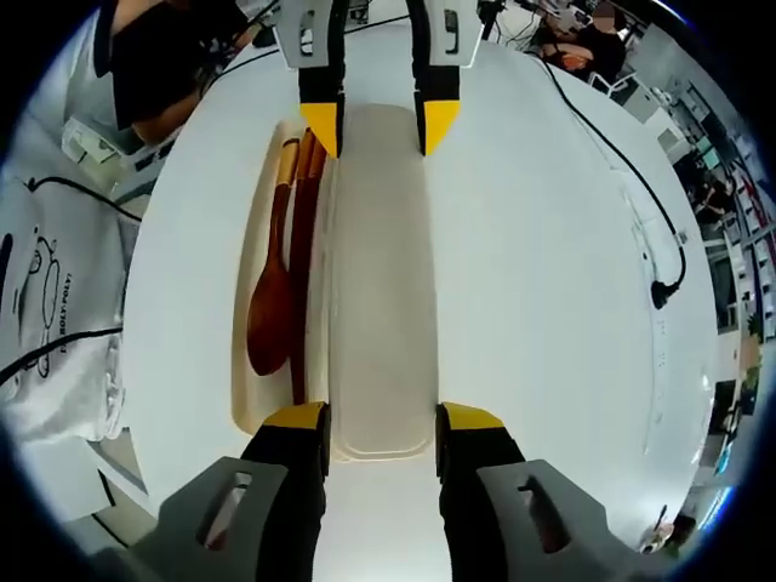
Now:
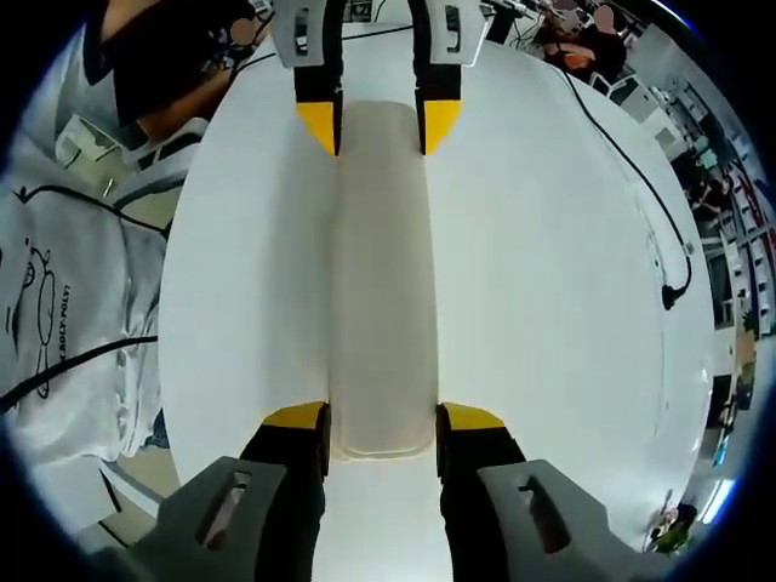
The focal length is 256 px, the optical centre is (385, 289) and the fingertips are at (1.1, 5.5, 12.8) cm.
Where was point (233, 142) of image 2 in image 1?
[211, 143]
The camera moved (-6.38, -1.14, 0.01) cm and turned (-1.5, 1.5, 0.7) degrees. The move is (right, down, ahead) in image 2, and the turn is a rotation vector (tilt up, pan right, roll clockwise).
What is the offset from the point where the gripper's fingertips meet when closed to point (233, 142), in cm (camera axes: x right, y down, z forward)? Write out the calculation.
In image 1: (211, 143)
Lens distortion: too large to triangulate
Estimated depth ≈ 18.6 cm
Right of the camera ≈ -14.8 cm
Down from the camera ≈ -14.4 cm
Offset = (right, down, depth) − fingertips = (-14.8, -14.4, 18.6) − (1.1, 5.5, 12.8) = (-15.9, -19.9, 5.8) cm
Between the fingers? no
